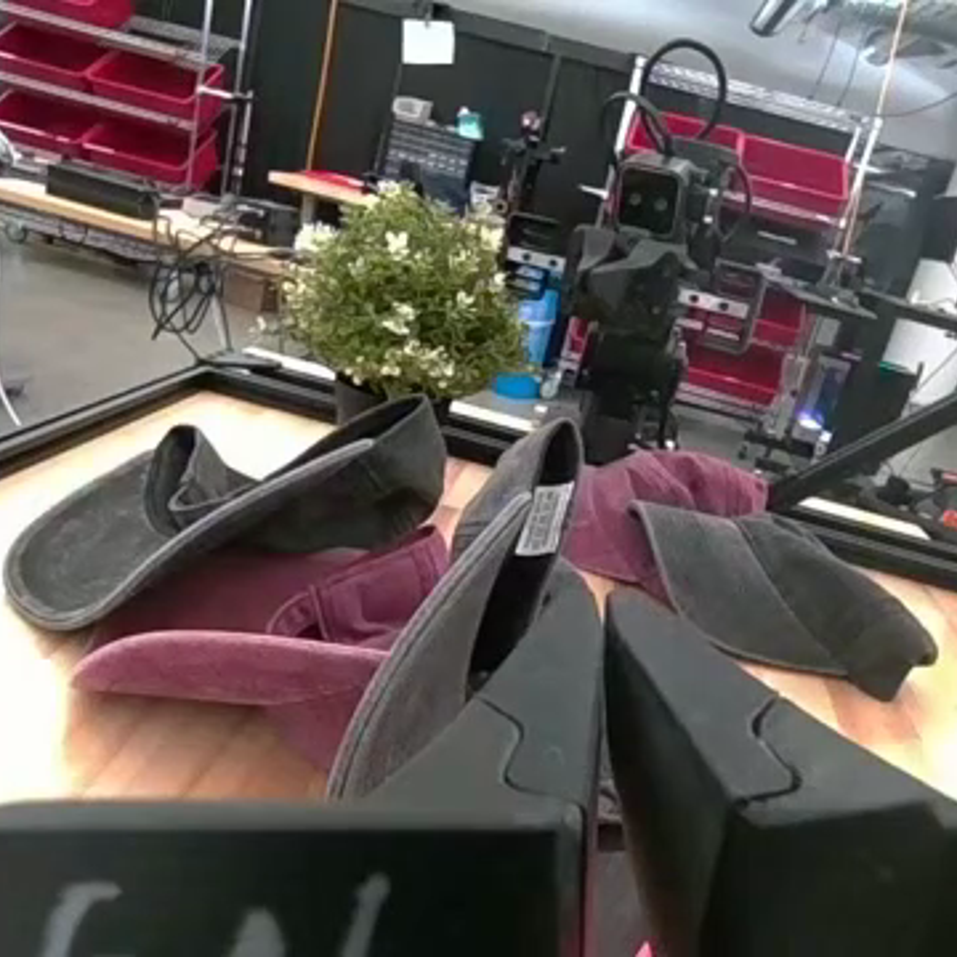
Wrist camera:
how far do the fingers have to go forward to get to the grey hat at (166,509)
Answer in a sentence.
For the fingertips to be even with the grey hat at (166,509), the arm must advance 13.2in.

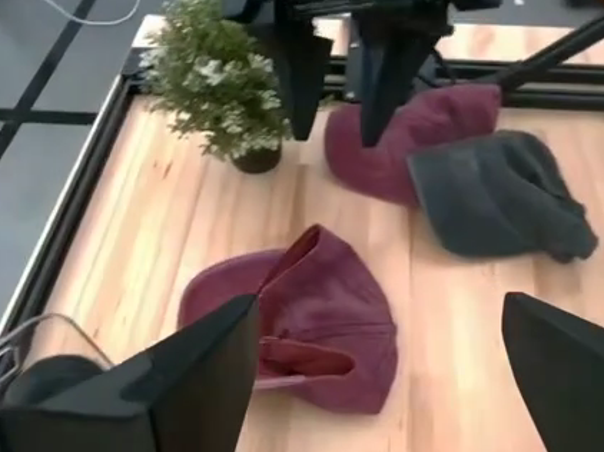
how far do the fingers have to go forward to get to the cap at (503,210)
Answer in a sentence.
For the fingertips to be even with the cap at (503,210), the arm must advance 15.0in.

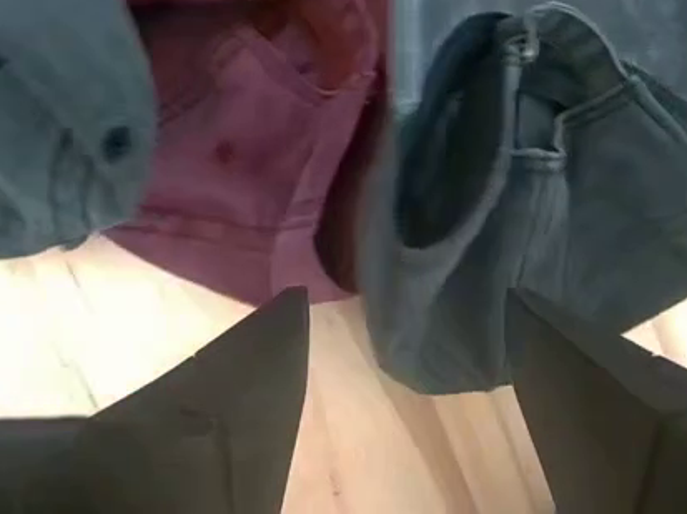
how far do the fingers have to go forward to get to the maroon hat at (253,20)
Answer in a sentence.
For the fingertips to be even with the maroon hat at (253,20), the arm must advance 5.5in.

